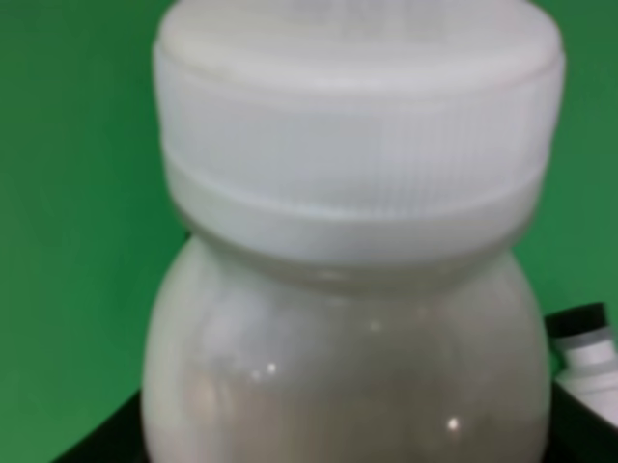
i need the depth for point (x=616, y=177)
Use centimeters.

19.1

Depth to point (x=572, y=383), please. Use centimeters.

17.5

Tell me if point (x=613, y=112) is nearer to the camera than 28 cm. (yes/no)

Yes

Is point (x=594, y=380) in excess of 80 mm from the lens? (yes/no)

Yes

